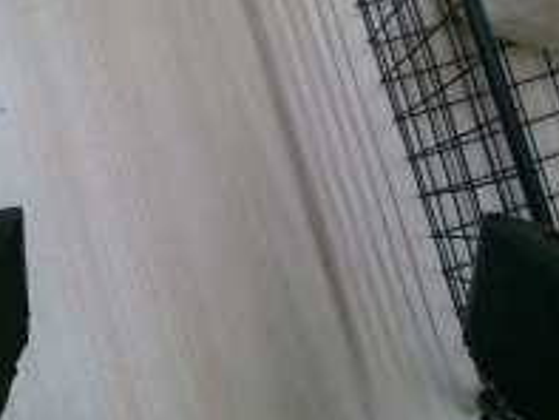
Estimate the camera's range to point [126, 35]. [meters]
0.205 m

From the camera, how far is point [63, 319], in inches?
7.8 in

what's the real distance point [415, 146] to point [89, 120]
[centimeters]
11.0 cm

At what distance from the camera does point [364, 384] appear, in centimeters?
20.7 cm

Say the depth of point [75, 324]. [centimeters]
19.8 cm

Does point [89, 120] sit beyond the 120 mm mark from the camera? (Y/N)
Y

